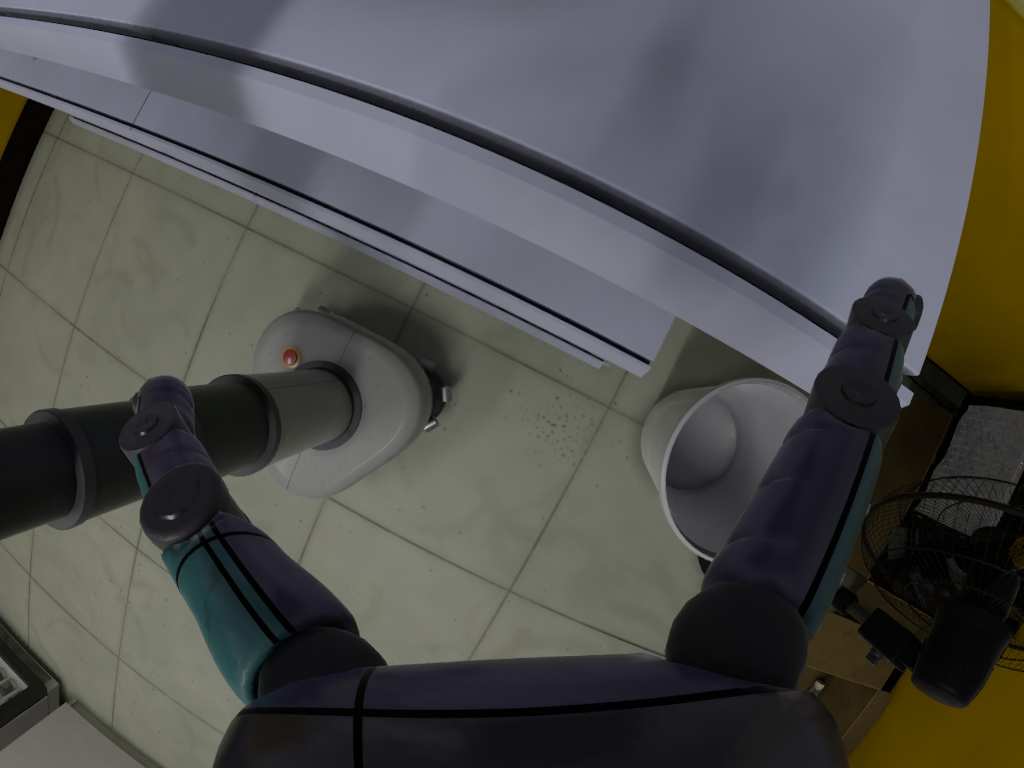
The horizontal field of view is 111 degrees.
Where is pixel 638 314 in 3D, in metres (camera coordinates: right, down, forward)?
(0.162, -0.089, 0.661)

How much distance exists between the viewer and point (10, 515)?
273 mm

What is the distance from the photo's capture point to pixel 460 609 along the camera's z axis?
133.1cm

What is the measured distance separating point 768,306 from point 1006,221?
28.14 inches

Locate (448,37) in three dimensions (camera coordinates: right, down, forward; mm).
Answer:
(-23, -128, 166)

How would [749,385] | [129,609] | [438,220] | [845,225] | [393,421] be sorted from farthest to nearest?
1. [129,609]
2. [393,421]
3. [749,385]
4. [438,220]
5. [845,225]

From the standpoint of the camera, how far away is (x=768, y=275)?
16.8 cm

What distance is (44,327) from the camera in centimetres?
135.8

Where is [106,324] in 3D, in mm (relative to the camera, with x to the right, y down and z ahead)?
(-1293, -190, 1342)

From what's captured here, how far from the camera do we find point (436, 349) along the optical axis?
4.258ft

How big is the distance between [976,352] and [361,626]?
68.08 inches

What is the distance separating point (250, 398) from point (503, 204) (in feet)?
2.039

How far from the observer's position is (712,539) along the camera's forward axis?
975 mm

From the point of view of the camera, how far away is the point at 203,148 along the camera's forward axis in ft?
2.217

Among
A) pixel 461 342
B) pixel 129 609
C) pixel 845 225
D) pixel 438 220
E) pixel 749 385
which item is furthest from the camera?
pixel 129 609

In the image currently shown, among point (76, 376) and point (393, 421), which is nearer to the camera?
point (393, 421)

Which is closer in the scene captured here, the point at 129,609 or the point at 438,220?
the point at 438,220

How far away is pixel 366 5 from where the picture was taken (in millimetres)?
167

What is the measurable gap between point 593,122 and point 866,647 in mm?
1478

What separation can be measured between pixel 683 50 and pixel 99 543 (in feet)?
6.689

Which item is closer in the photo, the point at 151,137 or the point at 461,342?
the point at 151,137

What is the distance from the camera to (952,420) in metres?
1.056

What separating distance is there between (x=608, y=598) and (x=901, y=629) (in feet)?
2.590
